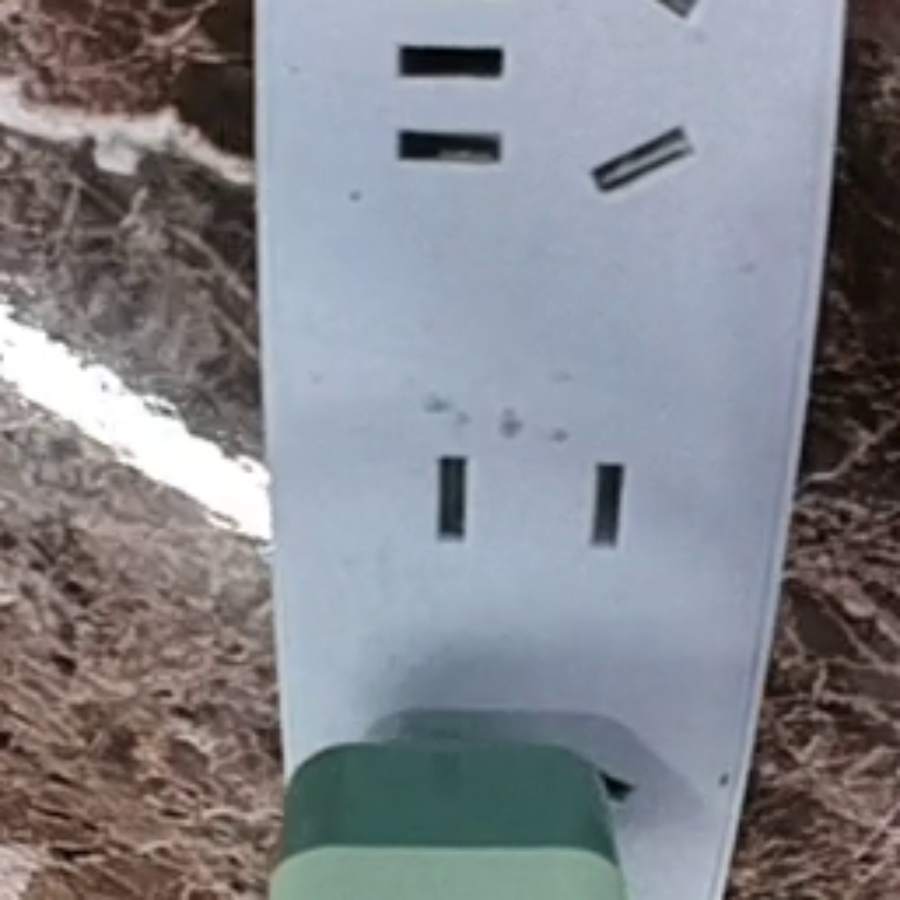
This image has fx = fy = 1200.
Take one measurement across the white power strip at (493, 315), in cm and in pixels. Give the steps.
Actual size ≈ 4.3 cm
Edge pixels: (264, 315), (814, 315)
Size in pixels = 814 − 264 = 550 px
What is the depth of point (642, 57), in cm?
8.3
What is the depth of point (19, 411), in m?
0.13
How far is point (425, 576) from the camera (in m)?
0.10
